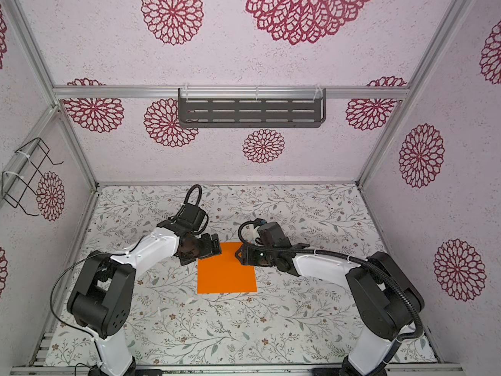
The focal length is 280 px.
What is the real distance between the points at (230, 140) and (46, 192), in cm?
68.8
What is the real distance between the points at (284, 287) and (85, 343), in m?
0.632
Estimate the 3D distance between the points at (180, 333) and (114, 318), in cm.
40.9
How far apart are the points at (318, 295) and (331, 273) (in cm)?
37.4
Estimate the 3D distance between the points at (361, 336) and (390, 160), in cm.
77.7
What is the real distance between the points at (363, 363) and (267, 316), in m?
0.304
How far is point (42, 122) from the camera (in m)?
0.907
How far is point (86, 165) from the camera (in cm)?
117.9
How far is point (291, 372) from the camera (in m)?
0.787
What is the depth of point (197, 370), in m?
0.787
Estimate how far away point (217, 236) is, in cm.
86.9
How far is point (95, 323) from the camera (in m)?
0.481
